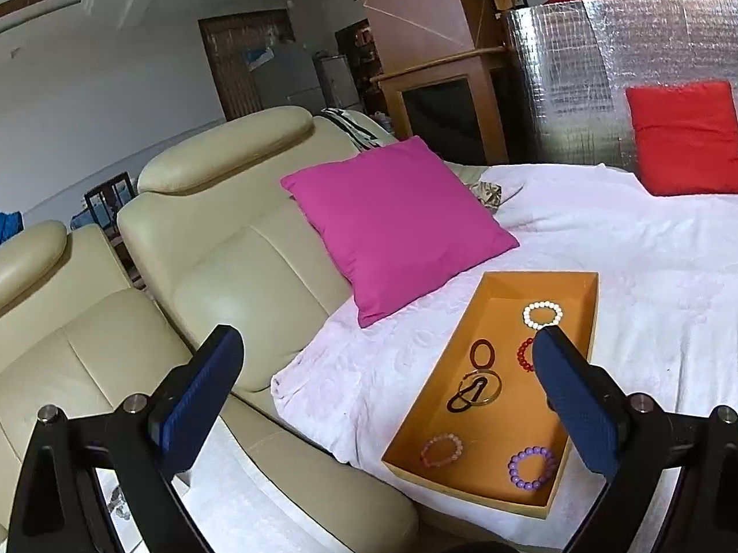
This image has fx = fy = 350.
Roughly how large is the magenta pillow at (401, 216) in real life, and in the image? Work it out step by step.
Real size ≈ 34.8 cm
Edges: (366, 150), (440, 288)
Size in pixels = √((440 − 366)² + (288 − 150)²) = 157 px
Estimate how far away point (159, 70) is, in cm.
329.0
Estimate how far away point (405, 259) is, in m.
0.672
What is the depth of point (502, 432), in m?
0.367
